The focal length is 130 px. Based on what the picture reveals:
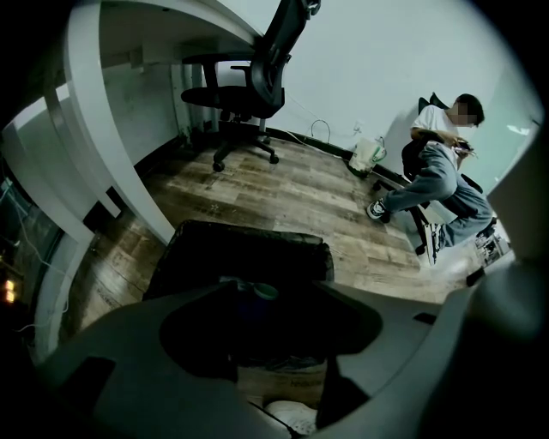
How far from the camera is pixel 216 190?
0.657 metres

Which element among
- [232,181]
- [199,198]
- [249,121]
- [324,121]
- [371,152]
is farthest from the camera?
[249,121]

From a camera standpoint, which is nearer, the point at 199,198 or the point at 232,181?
the point at 199,198

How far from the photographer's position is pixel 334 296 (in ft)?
0.217

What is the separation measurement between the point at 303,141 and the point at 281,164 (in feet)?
1.780

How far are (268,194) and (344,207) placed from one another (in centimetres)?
47.8

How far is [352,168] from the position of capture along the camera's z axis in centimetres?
106.6

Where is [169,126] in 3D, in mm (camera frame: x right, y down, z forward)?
(-805, -712, 706)

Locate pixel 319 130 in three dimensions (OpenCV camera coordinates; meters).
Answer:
(0.447, -0.867, 1.093)

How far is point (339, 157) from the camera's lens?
124.4 centimetres

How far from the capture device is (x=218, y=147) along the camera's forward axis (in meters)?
0.942

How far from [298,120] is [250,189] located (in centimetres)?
92.9

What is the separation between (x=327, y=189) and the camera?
838mm

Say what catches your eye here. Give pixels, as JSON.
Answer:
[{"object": "dark paper cup", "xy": [242, 315]}, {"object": "black trash bin", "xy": [193, 253]}]

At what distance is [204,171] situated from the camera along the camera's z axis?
74.0 centimetres

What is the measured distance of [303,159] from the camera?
40.58 inches

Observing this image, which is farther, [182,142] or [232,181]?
[182,142]

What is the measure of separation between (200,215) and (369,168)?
1.341 m
